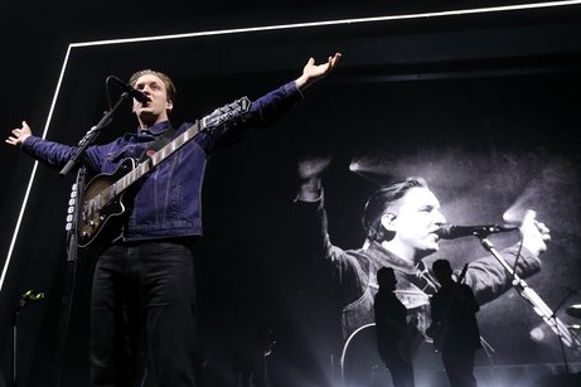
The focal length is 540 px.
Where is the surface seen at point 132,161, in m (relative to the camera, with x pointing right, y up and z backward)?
(-0.81, 0.16, -2.74)

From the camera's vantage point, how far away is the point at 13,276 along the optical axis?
629cm

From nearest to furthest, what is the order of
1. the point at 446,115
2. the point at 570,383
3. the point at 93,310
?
1. the point at 93,310
2. the point at 570,383
3. the point at 446,115

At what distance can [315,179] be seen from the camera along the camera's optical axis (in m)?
6.84

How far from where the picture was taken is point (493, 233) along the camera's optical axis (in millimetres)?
6498

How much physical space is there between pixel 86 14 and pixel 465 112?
16.2ft

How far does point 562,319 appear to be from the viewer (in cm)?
601

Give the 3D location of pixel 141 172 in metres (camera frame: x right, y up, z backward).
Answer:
(-0.73, 0.11, -2.64)

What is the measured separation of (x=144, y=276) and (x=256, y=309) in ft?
14.2

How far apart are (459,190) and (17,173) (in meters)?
5.41

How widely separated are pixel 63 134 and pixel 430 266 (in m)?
4.98

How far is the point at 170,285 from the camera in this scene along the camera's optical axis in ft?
7.36

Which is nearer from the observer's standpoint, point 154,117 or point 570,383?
point 154,117

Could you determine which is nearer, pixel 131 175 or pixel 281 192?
pixel 131 175

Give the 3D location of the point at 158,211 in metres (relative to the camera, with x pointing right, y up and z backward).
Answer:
(-0.60, -0.08, -2.45)

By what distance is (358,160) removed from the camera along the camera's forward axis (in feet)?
22.4

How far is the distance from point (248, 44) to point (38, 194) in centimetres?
330

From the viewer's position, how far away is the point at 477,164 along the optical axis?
6.67 metres

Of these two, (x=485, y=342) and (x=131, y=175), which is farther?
(x=485, y=342)

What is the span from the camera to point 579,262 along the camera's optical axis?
6140mm

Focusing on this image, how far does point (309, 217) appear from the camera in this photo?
6726 millimetres

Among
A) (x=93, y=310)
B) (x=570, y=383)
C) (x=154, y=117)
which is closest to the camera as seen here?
(x=93, y=310)

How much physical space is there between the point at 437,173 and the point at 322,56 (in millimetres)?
2120
